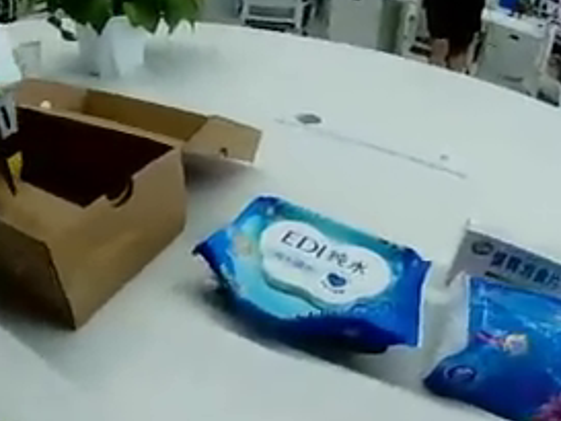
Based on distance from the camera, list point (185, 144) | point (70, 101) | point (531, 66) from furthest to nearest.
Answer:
1. point (531, 66)
2. point (70, 101)
3. point (185, 144)

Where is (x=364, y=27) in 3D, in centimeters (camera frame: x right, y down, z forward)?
(65.0, -139.9, 307.6)

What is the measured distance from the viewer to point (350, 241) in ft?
1.199

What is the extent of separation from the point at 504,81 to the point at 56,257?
315.2 cm

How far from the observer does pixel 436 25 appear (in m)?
2.586

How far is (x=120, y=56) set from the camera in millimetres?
808

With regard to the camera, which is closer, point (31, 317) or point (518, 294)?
point (518, 294)

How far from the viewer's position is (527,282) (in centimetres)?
34.0

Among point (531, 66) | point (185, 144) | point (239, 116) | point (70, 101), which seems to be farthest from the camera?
point (531, 66)

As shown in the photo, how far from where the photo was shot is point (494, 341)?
0.859 feet

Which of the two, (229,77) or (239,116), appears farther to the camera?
(229,77)

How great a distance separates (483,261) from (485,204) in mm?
183

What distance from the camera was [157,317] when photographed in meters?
0.325

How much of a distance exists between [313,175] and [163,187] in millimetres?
217

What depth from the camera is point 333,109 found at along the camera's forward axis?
28.15 inches

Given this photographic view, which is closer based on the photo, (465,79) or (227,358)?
(227,358)

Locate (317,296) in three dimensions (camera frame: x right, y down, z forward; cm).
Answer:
(2.7, 6.3, 31.4)

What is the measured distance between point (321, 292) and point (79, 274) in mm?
180

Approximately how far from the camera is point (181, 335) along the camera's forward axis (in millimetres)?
313

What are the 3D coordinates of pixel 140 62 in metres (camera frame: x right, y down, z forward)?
(-0.300, -0.326, 0.876)

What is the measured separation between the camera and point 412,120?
71.3 centimetres

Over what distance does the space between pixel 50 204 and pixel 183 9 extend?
0.517 meters

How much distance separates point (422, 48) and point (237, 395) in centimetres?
314.9
